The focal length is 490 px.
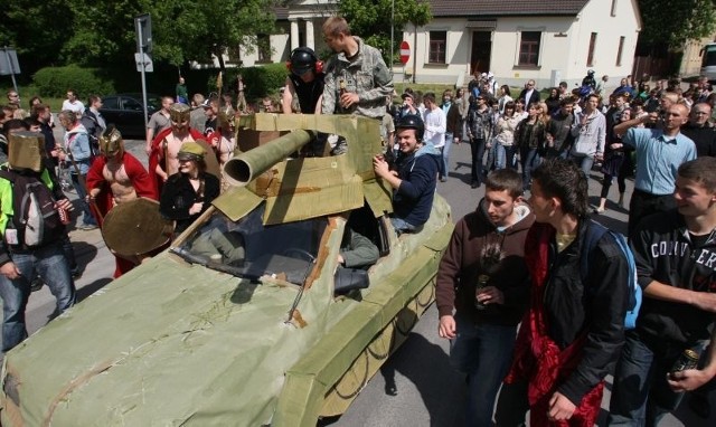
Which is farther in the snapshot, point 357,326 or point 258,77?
point 258,77

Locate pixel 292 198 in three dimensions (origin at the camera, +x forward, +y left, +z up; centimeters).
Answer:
(359, 48, 11)

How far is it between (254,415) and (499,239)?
1825mm

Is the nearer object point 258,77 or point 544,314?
point 544,314

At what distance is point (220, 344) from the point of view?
114 inches

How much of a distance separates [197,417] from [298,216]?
154cm

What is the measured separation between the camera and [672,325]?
9.39 feet

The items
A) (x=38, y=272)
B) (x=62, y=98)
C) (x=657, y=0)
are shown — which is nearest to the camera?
(x=38, y=272)

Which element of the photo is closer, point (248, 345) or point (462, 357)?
point (248, 345)

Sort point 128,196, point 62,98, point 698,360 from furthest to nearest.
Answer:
point 62,98
point 128,196
point 698,360

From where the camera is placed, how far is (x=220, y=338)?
9.71ft

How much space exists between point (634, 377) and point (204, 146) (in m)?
4.34

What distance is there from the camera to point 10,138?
4.04m

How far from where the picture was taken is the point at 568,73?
29266 millimetres

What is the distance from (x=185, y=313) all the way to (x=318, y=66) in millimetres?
2948

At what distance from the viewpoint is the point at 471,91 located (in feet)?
57.4

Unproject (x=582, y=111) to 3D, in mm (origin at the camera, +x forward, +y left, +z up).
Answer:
(10242, -4711, 2150)

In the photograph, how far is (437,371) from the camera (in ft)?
14.9

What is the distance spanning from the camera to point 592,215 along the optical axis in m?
8.62

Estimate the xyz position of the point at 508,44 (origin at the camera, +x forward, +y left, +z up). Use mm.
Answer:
(30438, -9392, 10579)

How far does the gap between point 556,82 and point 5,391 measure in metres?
30.9

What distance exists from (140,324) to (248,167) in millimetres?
1414

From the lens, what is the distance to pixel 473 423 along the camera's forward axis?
350 cm
